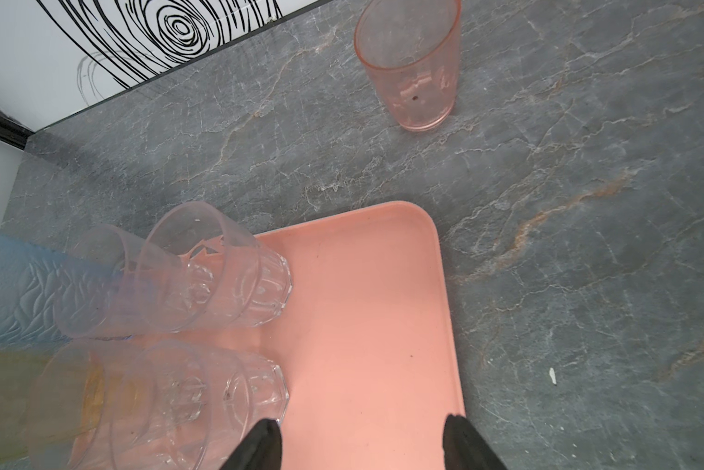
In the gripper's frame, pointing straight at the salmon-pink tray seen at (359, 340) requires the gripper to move down.
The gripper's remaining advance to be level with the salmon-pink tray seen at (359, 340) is 129mm.
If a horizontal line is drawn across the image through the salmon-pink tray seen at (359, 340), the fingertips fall below it.
